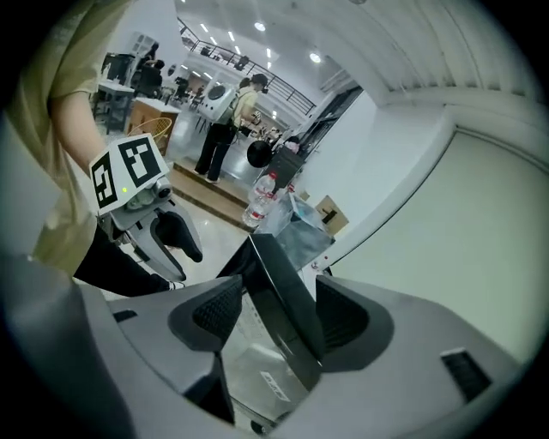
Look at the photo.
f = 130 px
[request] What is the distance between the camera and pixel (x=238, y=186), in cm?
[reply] Roughly 204.3 centimeters.
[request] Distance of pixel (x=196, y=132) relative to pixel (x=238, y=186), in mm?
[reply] Looks like 2301 millimeters.
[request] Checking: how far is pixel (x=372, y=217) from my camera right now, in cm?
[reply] It's roughly 100.5 centimeters from the lens.
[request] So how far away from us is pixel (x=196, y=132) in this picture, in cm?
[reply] Its depth is about 271.5 centimeters.
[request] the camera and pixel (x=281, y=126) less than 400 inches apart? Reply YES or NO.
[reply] YES
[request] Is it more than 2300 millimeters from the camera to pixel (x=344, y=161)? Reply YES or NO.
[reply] NO
